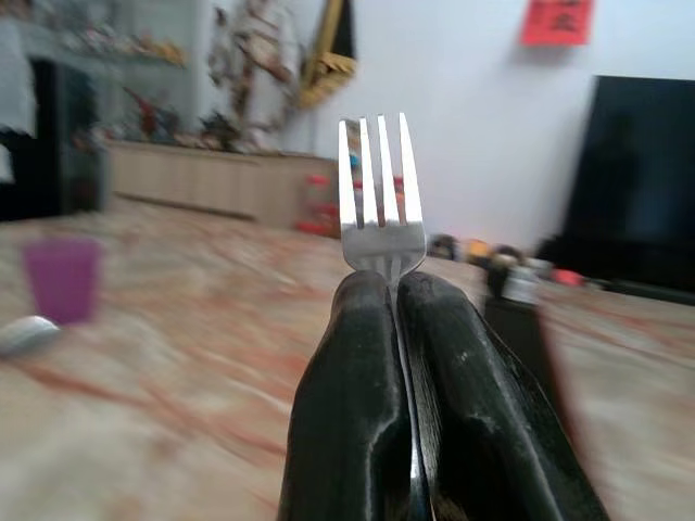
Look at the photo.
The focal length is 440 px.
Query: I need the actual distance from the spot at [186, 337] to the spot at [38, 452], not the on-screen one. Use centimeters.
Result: 18.8 cm
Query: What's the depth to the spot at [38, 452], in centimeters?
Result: 28.2 cm
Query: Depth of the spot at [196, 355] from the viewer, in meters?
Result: 0.427 m
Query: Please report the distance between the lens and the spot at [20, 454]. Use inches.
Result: 11.0 in
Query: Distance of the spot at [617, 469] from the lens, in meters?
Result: 0.336 m
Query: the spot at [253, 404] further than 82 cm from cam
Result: Nope
